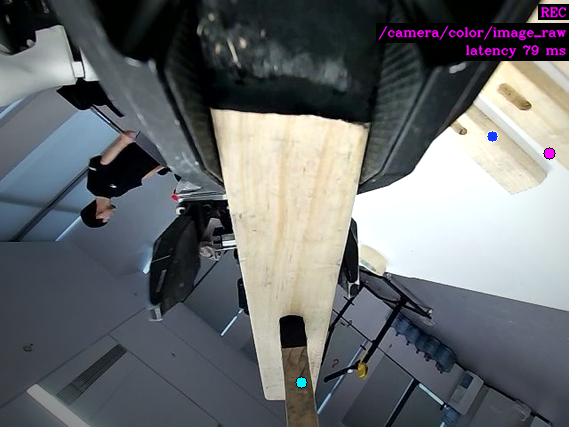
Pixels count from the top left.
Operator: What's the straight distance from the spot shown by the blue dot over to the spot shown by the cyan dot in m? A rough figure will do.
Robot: 0.31
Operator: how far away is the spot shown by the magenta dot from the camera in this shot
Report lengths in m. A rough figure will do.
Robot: 0.24
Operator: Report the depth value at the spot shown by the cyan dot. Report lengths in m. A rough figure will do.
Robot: 0.10
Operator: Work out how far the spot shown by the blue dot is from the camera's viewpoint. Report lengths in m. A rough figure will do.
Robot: 0.28
